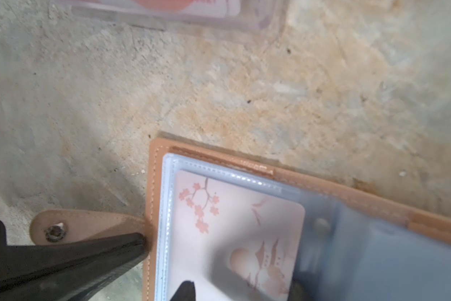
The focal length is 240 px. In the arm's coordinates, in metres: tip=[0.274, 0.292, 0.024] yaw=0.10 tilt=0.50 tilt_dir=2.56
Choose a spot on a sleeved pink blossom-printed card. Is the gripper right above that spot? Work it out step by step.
Sleeved pink blossom-printed card: at (228, 219)
Where the gripper would land: (249, 275)
Offset right in the picture ≈ -0.011 m
Offset up in the picture ≈ 0.022 m
Picture right, in the arm's axes = (cos(yaw), sin(yaw)) = (cos(0.10), sin(0.10)) = (0.995, 0.100)
Picture up, in the arm's axes = (-sin(yaw), cos(yaw)) = (-0.100, 0.995)
Move = offset right × picture right + offset up × picture up = -0.011 × (0.995, 0.100) + 0.022 × (-0.100, 0.995) = (-0.013, 0.021) m
Target = tip + move = (0.274, 0.292) + (-0.013, 0.021) = (0.261, 0.313) m
Distance to move = √((-0.013)² + 0.021²) = 0.025 m
Lined up (within 0.02 m)? 0.025 ≥ 0.02, so no
